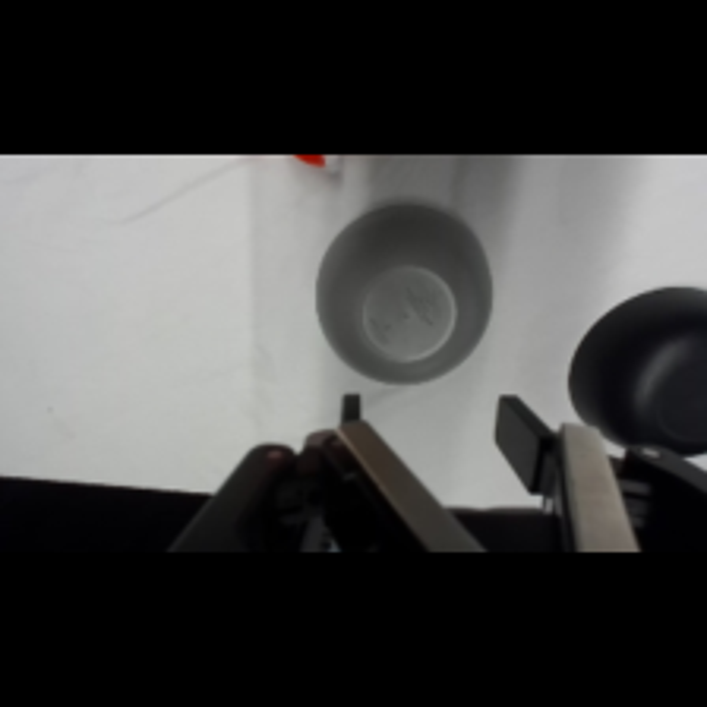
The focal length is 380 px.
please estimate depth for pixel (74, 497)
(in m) 0.503 m.
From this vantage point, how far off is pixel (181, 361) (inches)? 16.7 in.
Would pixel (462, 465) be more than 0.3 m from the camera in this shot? Yes.
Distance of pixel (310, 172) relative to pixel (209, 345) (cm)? 20.8 cm.
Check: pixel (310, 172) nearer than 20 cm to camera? No.
